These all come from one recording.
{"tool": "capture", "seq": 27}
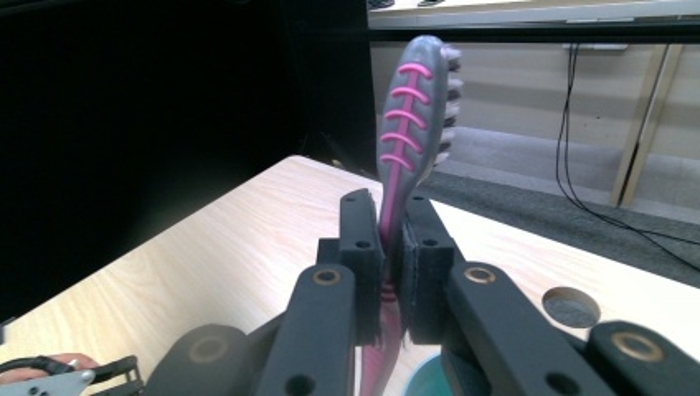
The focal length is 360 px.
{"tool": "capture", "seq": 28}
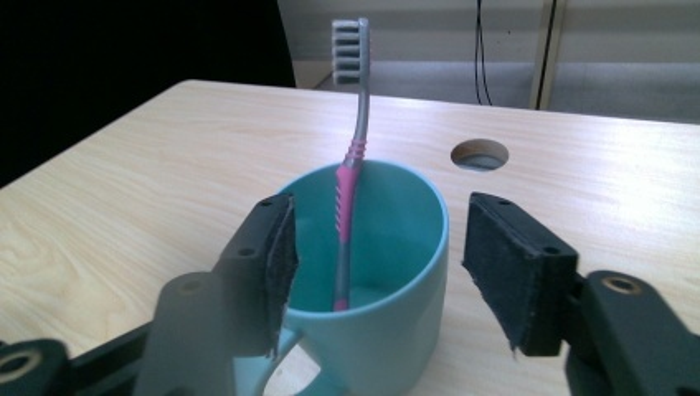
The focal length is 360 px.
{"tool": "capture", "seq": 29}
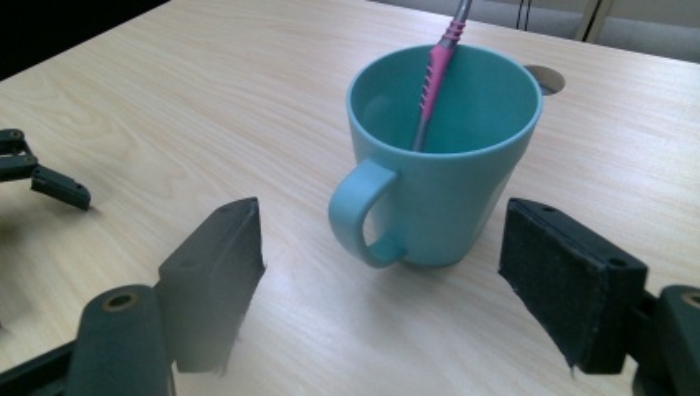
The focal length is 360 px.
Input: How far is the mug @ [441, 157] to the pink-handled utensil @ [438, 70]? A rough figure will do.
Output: As the crow flies, the mug @ [441, 157] to the pink-handled utensil @ [438, 70] is 69 mm.
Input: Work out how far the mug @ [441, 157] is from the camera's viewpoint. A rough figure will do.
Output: The mug @ [441, 157] is at a depth of 136 mm.
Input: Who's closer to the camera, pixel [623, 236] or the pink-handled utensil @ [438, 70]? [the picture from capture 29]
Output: Out of pixel [623, 236] and the pink-handled utensil @ [438, 70], closest to the camera is the pink-handled utensil @ [438, 70].
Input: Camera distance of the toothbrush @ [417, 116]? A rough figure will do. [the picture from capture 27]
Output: In camera coordinates, the toothbrush @ [417, 116] has a depth of 78 mm.
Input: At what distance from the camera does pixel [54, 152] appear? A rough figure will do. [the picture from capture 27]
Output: The estimated depth of pixel [54, 152] from the camera is 1023 mm.
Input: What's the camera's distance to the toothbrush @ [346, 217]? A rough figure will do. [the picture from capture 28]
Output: The estimated depth of the toothbrush @ [346, 217] from the camera is 174 mm.
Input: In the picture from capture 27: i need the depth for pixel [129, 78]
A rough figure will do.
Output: Seen from the camera, pixel [129, 78] lies at a depth of 1107 mm.
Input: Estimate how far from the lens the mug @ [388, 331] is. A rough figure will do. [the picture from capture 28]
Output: The camera is separated from the mug @ [388, 331] by 132 mm.
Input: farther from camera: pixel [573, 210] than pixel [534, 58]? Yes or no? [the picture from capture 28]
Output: No
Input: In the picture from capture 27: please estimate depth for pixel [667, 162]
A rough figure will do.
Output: Pixel [667, 162] appears at a camera distance of 1284 mm.
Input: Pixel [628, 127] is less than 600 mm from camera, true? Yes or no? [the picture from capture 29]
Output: Yes
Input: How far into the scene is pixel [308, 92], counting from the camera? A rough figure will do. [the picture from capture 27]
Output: Along the camera's viewing axis, pixel [308, 92] is 1559 mm out.
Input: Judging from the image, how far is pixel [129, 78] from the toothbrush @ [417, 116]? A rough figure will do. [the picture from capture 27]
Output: The direct distance between pixel [129, 78] and the toothbrush @ [417, 116] works out to 1292 mm.
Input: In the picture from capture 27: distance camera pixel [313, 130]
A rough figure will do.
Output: By my estimate, pixel [313, 130] is 1669 mm from the camera.
